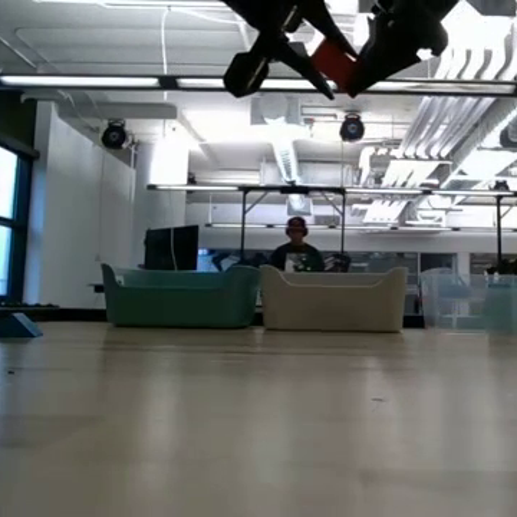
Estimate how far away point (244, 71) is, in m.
0.49
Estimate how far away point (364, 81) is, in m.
0.49
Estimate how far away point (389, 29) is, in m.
0.44
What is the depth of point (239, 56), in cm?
48.7
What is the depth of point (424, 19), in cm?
39.4
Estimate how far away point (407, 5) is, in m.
0.39
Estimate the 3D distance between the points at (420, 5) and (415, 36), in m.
0.02
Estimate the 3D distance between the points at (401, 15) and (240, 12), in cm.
17.7
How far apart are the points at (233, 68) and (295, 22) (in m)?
0.11
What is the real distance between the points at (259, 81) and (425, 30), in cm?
21.8
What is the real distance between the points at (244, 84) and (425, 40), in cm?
19.4
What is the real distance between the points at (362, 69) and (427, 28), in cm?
9.4
